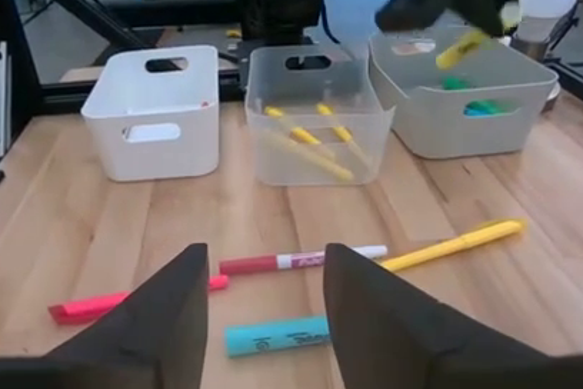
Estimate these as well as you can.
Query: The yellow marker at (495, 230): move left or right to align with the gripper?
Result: left
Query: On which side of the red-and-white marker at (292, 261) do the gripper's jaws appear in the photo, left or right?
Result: left
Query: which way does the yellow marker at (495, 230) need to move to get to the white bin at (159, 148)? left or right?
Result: left
